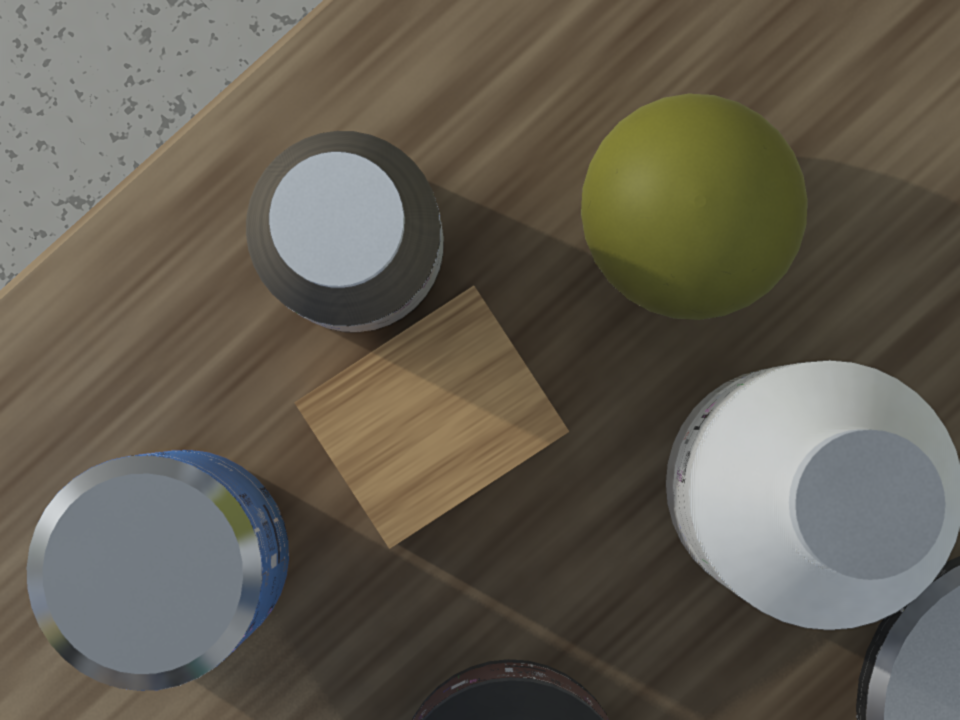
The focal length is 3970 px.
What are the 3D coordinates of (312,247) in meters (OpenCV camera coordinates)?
(-0.037, -0.025, 0.887)

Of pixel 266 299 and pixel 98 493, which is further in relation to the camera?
pixel 266 299

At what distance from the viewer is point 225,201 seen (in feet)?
3.360

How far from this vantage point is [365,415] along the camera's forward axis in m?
0.974

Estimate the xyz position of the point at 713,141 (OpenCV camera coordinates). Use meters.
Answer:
(0.057, -0.054, 0.972)

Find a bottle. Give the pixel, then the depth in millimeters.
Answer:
[345,231], 888 millimeters

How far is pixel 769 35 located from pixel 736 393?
15.2 centimetres

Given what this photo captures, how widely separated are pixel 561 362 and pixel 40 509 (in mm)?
140

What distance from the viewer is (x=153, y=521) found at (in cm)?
88.9

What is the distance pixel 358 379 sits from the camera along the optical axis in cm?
97.4

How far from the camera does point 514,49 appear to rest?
1025 mm

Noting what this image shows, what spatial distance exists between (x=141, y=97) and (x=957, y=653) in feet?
2.954

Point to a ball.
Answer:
(694, 206)

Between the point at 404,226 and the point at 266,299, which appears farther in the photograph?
the point at 266,299

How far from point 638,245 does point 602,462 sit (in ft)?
0.243

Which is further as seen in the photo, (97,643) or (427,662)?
(427,662)

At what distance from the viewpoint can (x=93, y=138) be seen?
5.980ft

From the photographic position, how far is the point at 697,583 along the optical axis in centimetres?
102.3

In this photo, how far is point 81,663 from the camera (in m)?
0.891
